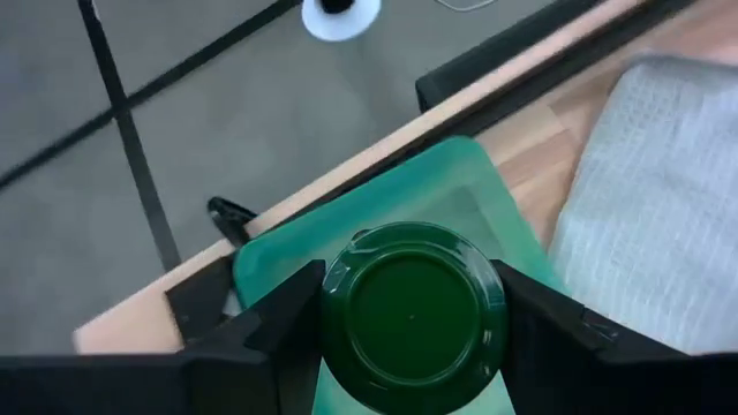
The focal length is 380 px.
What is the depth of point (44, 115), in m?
1.596
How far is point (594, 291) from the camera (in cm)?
24.4
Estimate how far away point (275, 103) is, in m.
1.328
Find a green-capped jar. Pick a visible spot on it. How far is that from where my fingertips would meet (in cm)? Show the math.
Where the fingertips would meet: pixel (407, 276), depth ≈ 11.0 cm
Green-capped jar: pixel (413, 299), depth ≈ 8.4 cm
Ahead = object depth - fingertip depth = 8.4 - 11.0 = -2.6 cm
Right of the fingertips ≈ -0.1 cm
Down from the fingertips ≈ 0.1 cm
Total distance = √(ahead² + right² + down²) = √((-2.6)² + (-0.1)² + 0.1²) = 2.6 cm
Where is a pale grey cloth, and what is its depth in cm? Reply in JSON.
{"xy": [644, 247], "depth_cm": 24.8}
